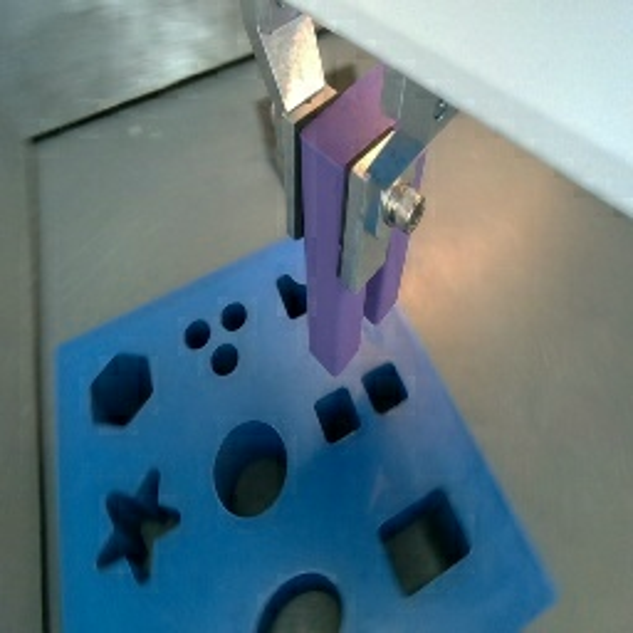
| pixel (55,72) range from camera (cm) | 44.9 |
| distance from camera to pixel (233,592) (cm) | 19.6 |
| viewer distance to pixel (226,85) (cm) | 49.2 |
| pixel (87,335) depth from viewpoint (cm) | 27.0 |
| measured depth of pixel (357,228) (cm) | 12.0 |
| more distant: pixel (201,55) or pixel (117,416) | pixel (201,55) |
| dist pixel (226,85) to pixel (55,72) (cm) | 19.6 |
